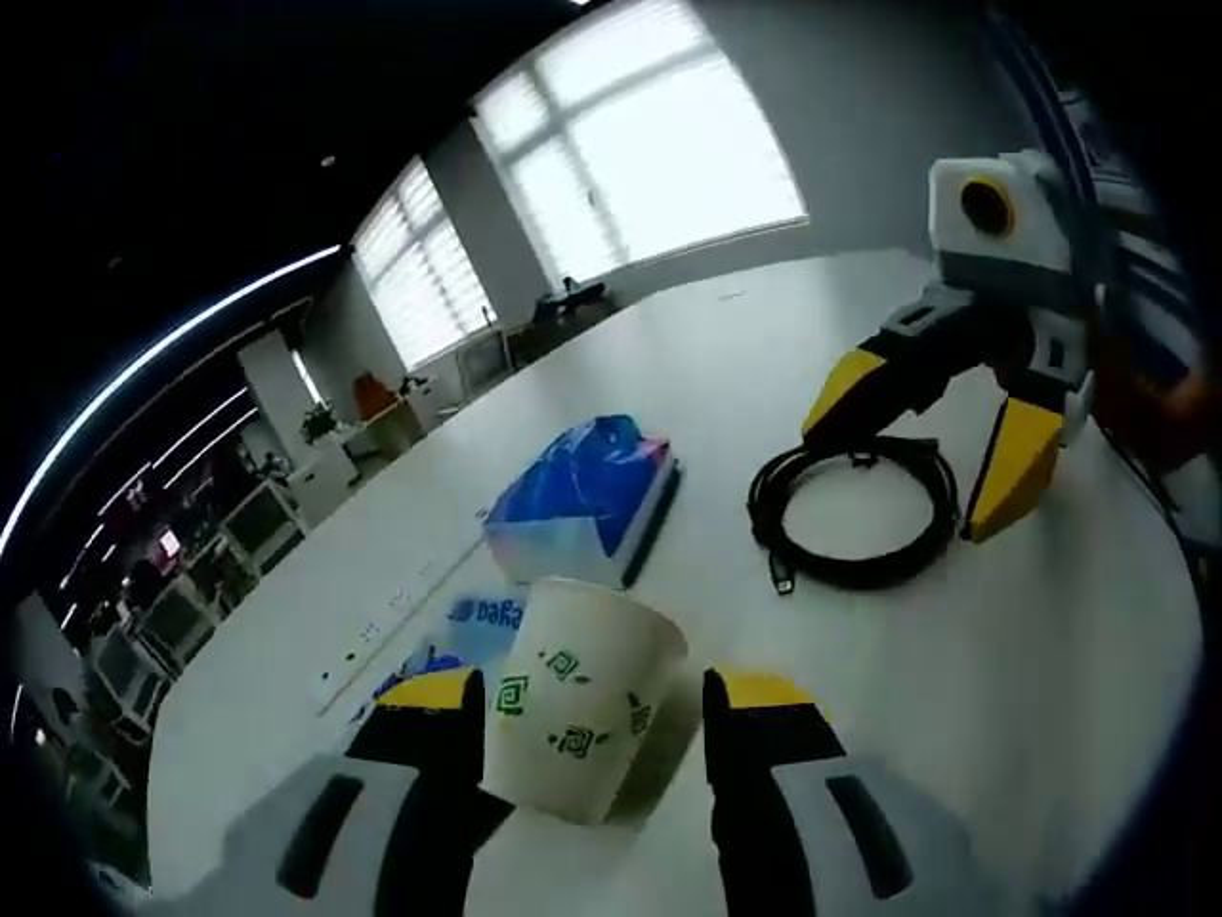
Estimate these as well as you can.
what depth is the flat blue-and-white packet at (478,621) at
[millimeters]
226

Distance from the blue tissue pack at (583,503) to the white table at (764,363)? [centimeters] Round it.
34

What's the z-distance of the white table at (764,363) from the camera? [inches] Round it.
18

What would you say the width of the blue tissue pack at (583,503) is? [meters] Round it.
0.09

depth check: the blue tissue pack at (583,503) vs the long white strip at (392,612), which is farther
long white strip

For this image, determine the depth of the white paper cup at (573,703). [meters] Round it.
0.12

